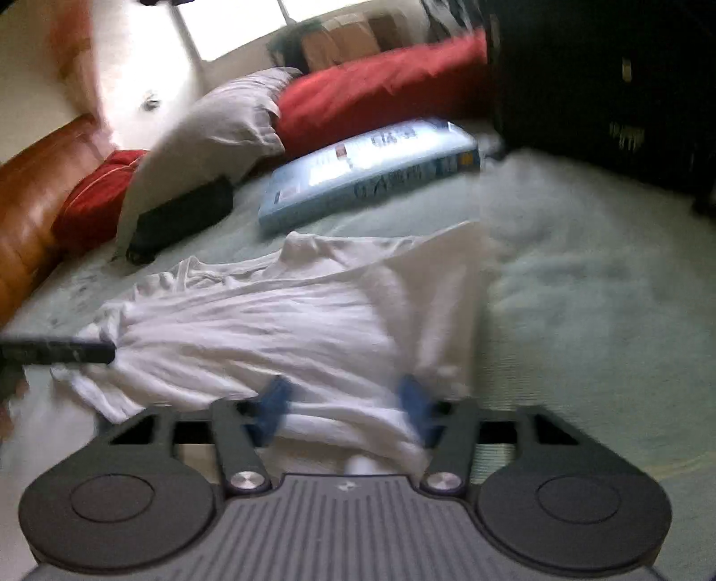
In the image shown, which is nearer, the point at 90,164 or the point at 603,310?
the point at 603,310

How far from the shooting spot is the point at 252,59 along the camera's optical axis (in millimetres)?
1823

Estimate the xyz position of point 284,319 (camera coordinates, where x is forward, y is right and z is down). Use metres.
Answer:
(0.198, -0.037, 0.007)

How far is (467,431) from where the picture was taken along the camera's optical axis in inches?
2.85

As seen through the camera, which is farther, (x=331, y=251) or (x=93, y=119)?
(x=93, y=119)

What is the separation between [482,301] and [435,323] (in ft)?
0.147

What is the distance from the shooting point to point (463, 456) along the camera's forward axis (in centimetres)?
6.3

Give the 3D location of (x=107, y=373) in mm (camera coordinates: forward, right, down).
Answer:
(233, -209, 58)

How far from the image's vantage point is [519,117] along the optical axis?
0.316 metres

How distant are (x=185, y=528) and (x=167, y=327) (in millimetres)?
248

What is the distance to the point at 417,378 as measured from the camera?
5.18 inches

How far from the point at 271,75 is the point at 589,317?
1.027m

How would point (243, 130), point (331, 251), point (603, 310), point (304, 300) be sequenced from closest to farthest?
point (603, 310) < point (304, 300) < point (331, 251) < point (243, 130)

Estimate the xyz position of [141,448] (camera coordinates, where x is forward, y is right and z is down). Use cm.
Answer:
(6.1, -4.7, 3.2)

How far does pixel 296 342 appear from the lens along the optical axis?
17.8cm

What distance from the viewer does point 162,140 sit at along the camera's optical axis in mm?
584

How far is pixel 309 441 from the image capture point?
12.4 centimetres

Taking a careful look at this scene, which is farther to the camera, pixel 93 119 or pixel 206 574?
pixel 93 119

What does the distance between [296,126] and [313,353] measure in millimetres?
544

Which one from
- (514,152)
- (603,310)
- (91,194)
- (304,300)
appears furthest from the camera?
(91,194)

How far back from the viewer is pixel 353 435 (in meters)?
0.121

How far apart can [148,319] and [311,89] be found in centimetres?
65.6

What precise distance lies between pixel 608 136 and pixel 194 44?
2.824 m
